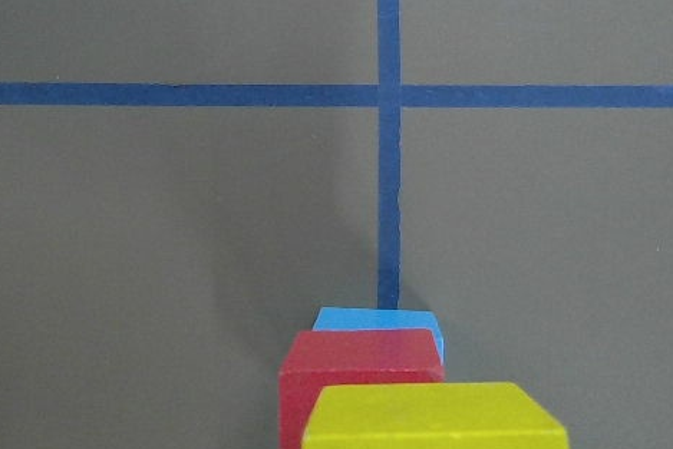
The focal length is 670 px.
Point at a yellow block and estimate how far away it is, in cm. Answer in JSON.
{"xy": [435, 431], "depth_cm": 13.8}
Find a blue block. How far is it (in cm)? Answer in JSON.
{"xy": [333, 319], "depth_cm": 28.0}
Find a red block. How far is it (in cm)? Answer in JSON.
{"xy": [325, 357], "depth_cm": 20.9}
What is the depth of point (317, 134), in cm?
29.6
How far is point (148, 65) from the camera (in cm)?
29.6
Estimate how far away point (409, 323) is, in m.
0.277
